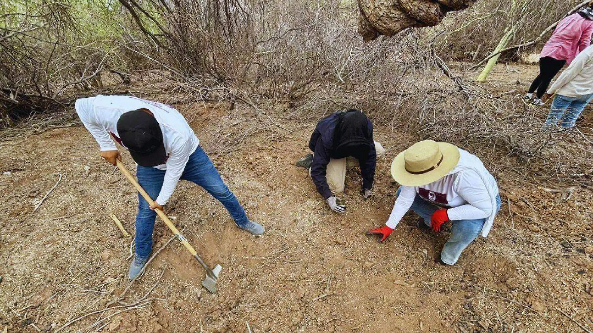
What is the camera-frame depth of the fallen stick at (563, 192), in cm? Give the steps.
Opposite edges: (537, 187), (574, 187)
Physical size parallel to the image plane ≈ 33.5 cm
Size in pixels = 574 − 537 = 37 px
Focal length ≈ 240 px
Depth = focal length × physical size / size in pixels = 240 × 33.5 / 37 = 217.3 cm
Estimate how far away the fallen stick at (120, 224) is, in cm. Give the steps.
Opposite edges: (110, 212), (128, 237)
Physical size parallel to the image plane ≈ 26.2 cm
Size in pixels = √((128 − 110)² + (237 − 212)²) = 31 px
Depth = focal length × physical size / size in pixels = 240 × 26.2 / 31 = 202.8 cm
